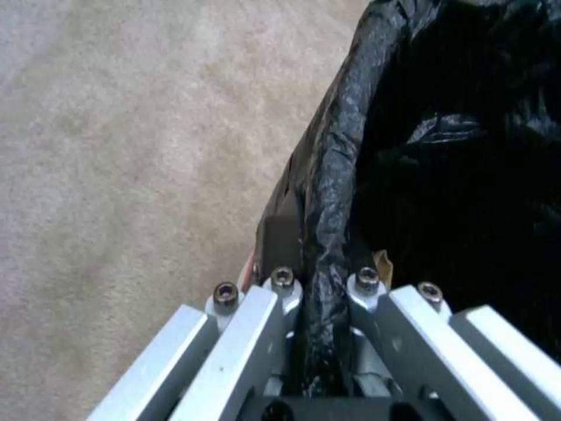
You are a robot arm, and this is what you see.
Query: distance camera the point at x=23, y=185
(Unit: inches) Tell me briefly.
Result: In this image, the depth of the point at x=23, y=185 is roughly 13.6 inches.
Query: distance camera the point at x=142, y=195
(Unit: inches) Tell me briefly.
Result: In this image, the depth of the point at x=142, y=195 is roughly 16.0 inches.
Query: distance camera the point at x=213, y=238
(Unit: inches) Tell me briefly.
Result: In this image, the depth of the point at x=213, y=238 is roughly 16.7 inches.
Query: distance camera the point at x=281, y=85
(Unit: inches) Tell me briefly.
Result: In this image, the depth of the point at x=281, y=85 is roughly 25.7 inches.
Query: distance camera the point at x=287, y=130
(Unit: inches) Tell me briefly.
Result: In this image, the depth of the point at x=287, y=130 is roughly 23.5 inches.
